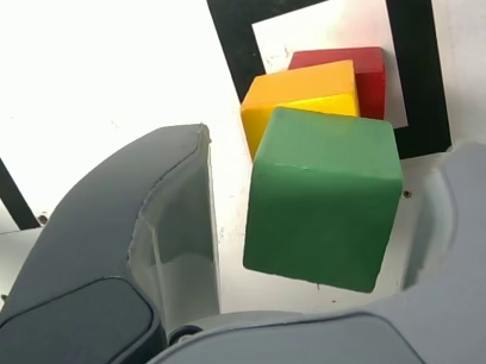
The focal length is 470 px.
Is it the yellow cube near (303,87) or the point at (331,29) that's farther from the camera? the point at (331,29)
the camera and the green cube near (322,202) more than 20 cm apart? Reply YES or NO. NO
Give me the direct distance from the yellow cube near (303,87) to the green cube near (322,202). 5.8 cm
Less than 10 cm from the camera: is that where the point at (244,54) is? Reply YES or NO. NO
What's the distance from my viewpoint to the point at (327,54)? 22.1 cm
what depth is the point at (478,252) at 7.2 cm
